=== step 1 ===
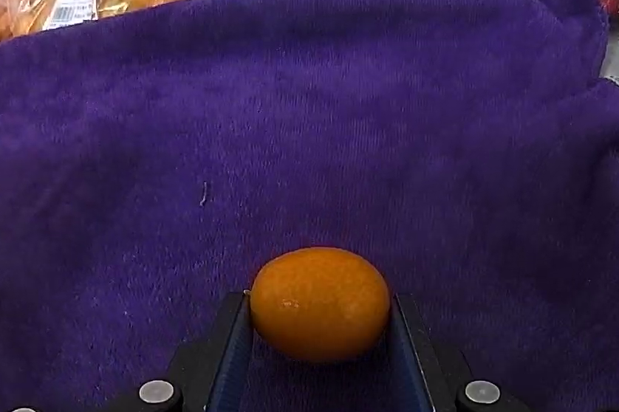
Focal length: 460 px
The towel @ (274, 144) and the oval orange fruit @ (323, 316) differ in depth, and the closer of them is the oval orange fruit.
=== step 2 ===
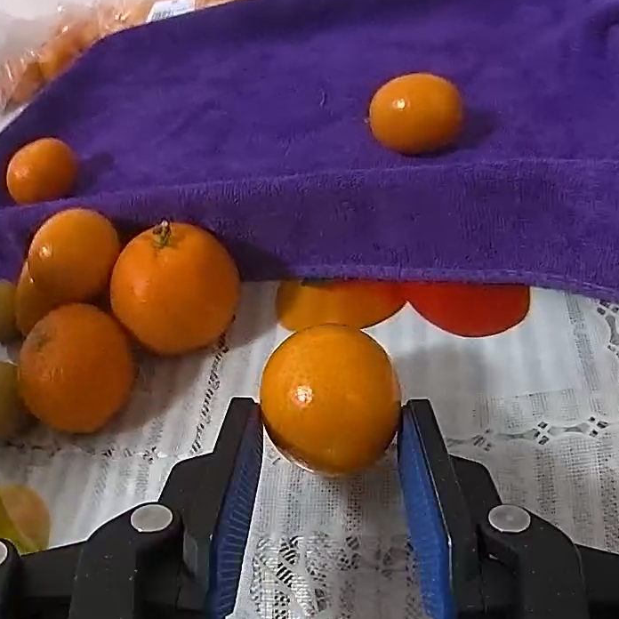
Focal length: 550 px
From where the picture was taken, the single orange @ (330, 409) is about 10.4 cm away.
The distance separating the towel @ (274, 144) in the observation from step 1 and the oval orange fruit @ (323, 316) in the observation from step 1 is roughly 9.4 cm.
